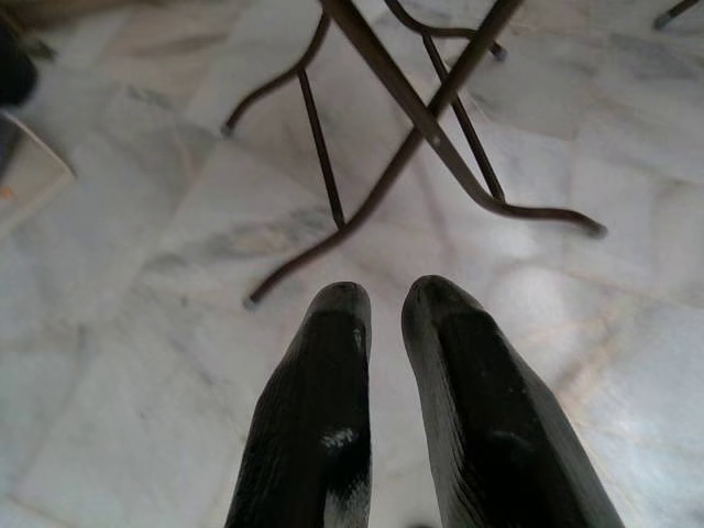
point (44, 307) z distance from camera	33.6 in
camera depth of point (556, 301)	29.5 in
camera range to point (669, 89)	36.0 in
dist point (661, 349) to point (463, 350)	31.4 in
depth margin point (680, 86) over point (661, 349)	8.4 in
point (250, 359) z distance from camera	30.1 in
